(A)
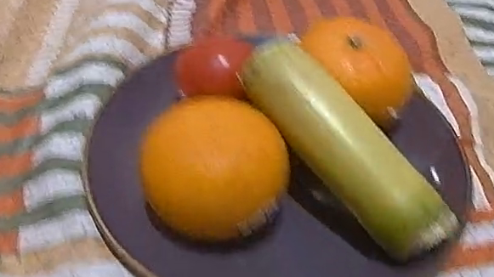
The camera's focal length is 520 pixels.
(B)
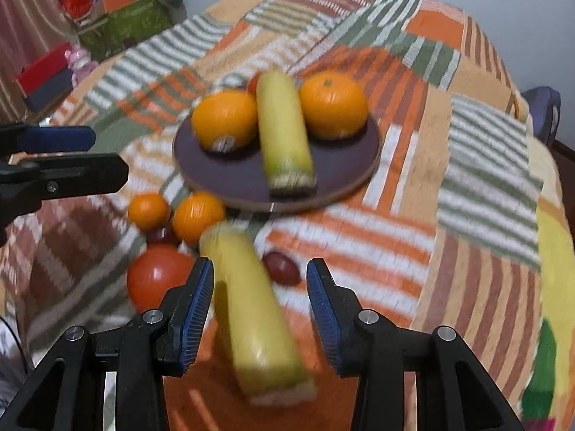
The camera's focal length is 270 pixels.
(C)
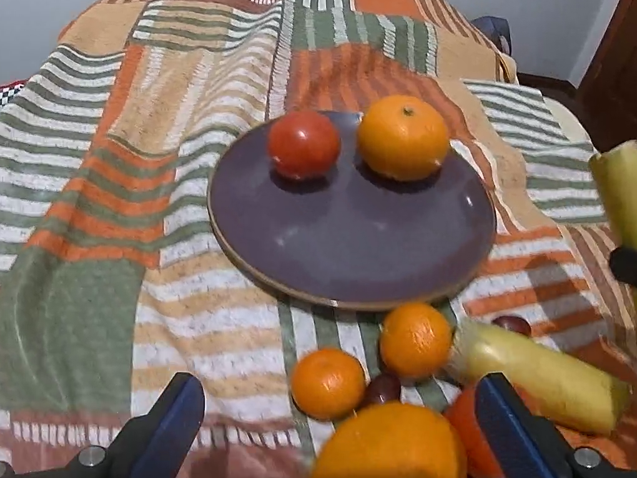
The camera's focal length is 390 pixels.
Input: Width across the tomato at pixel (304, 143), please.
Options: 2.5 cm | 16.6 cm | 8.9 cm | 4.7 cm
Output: 4.7 cm
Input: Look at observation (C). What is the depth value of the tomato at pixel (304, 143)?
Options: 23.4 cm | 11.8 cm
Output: 23.4 cm
